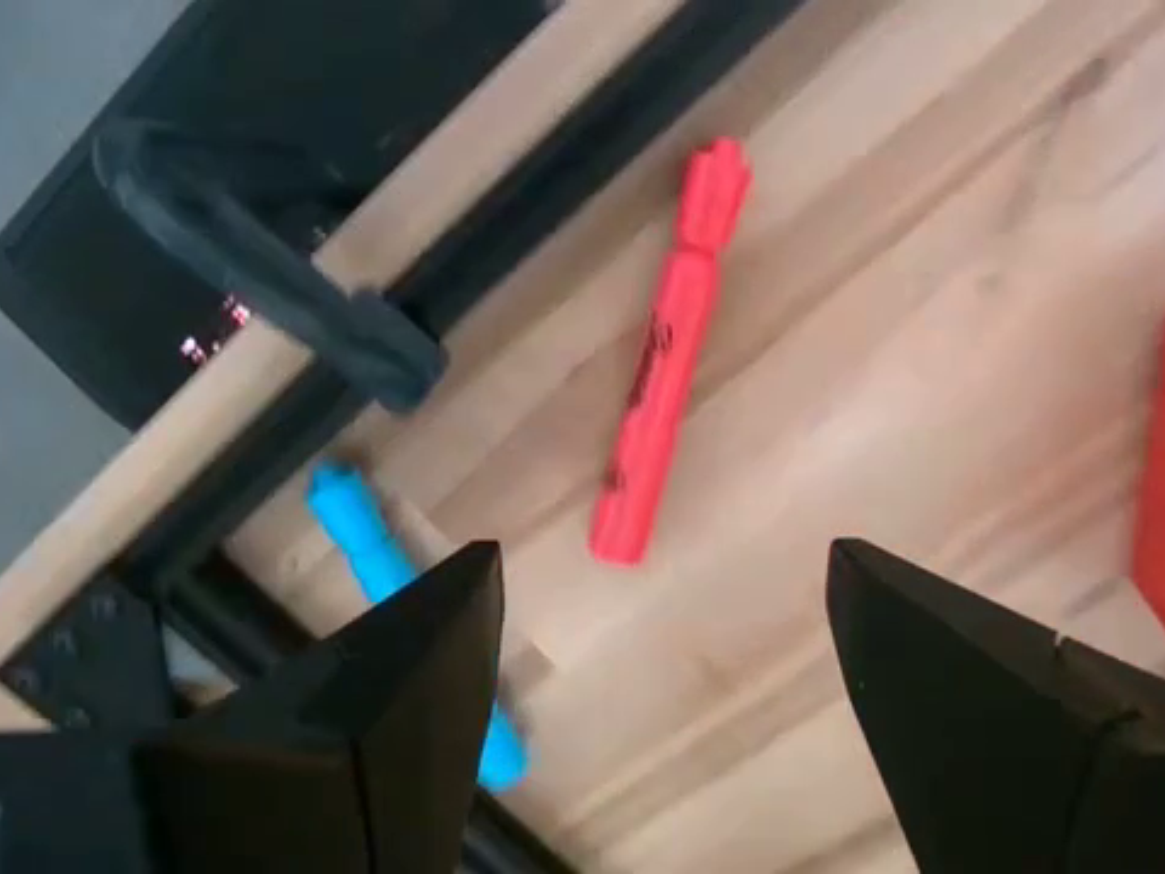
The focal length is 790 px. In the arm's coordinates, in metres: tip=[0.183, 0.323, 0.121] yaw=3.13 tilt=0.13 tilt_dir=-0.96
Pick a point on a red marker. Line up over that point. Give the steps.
Red marker: at (668, 353)
Going straight down, the gripper lands at: (670, 411)
Gap right in the picture ≈ -0.001 m
Gap up in the picture ≈ 0.017 m
Picture right, in the arm's axes = (cos(yaw), sin(yaw)) = (cos(3.13), sin(3.13)) = (-1.000, 0.012)
Picture up, in the arm's axes = (-sin(yaw), cos(yaw)) = (-0.012, -1.000)
Move = gap right × picture right + gap up × picture up = -0.001 × (-1.000, 0.012) + 0.017 × (-0.012, -1.000) = (0.001, -0.017) m
Goal = tip + move = (0.183, 0.323) + (0.001, -0.017) = (0.184, 0.306) m
Length of the move = √(0.001² + (-0.017)²) = 0.017 m
Lined up before moving (within 0.02 m)? 0.017 < 0.02, so yes
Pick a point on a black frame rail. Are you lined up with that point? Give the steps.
Black frame rail: at (474, 268)
Going straight down, the gripper lands at: (670, 411)
Gap right in the picture ≈ -0.054 m
Gap up in the picture ≈ 0.040 m
Picture right, in the arm's axes = (cos(yaw), sin(yaw)) = (cos(3.13), sin(3.13)) = (-1.000, 0.012)
Picture up, in the arm's axes = (-sin(yaw), cos(yaw)) = (-0.012, -1.000)
Move = gap right × picture right + gap up × picture up = -0.054 × (-1.000, 0.012) + 0.040 × (-0.012, -1.000) = (0.054, -0.041) m
Goal = tip + move = (0.183, 0.323) + (0.054, -0.041) = (0.237, 0.282) m
Length of the move = √(0.054² + (-0.041)²) = 0.068 m
Lined up (within 0.02 m)? 0.068 ≥ 0.02, so no
